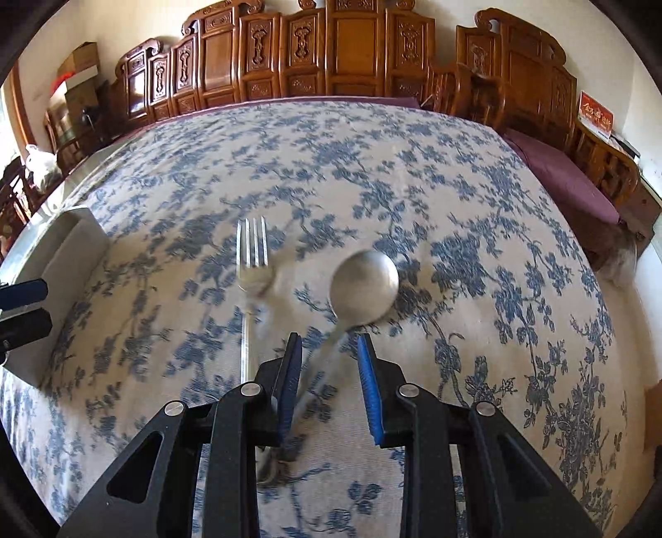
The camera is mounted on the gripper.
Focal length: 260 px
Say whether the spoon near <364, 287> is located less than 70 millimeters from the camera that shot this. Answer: No.
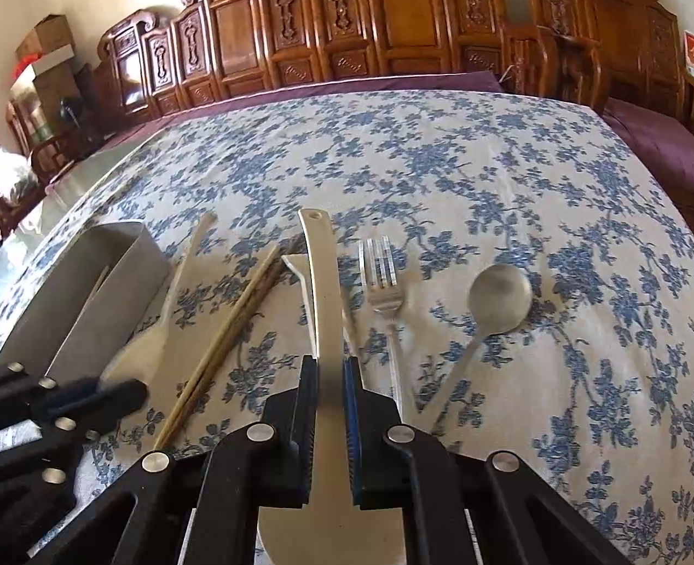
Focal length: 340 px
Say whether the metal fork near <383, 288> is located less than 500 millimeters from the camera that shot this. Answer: Yes.
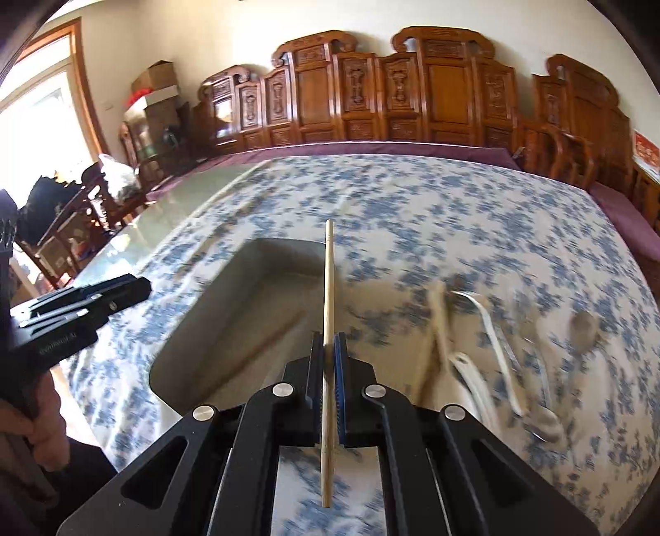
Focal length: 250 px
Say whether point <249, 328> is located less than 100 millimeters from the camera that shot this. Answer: No.
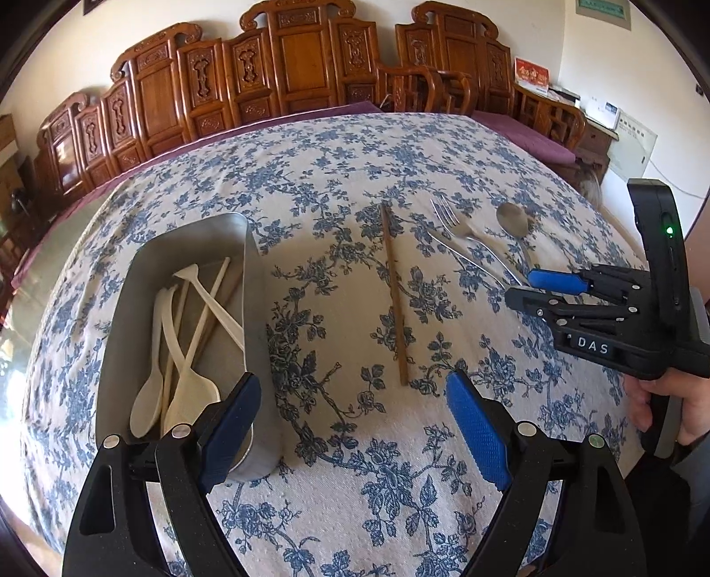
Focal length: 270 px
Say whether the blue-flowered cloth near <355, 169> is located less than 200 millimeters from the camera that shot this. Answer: No.
